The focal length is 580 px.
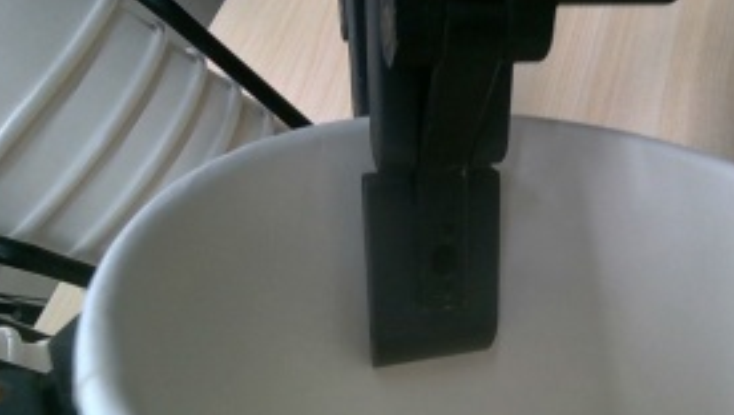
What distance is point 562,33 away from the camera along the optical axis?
23.2 centimetres

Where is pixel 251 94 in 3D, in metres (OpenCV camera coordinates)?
(-0.039, -0.039, 0.203)

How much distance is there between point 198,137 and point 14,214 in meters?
0.051

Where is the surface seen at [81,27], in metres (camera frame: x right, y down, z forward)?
(-0.076, -0.048, 0.164)

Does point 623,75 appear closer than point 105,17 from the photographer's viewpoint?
No

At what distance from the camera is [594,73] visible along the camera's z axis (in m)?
0.209

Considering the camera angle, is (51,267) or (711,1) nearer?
(51,267)

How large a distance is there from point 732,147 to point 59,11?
0.190 meters

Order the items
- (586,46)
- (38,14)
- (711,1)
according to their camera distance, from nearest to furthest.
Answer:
1. (38,14)
2. (711,1)
3. (586,46)

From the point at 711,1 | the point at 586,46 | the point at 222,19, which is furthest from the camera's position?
the point at 222,19

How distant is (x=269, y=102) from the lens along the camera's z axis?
0.200m

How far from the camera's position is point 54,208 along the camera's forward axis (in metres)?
0.164

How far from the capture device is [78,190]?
0.165m

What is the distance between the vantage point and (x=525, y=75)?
23.5 centimetres

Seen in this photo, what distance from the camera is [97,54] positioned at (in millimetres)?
166

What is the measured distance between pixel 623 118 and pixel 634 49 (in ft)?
0.105

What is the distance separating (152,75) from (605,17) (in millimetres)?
166

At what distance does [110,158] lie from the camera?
0.547 feet

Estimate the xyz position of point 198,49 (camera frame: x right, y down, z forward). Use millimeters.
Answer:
(-52, -49, 188)

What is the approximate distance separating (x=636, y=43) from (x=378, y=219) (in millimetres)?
167

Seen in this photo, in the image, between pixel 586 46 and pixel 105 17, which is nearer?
pixel 105 17

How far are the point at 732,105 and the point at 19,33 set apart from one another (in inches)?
7.76

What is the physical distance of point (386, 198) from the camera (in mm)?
81
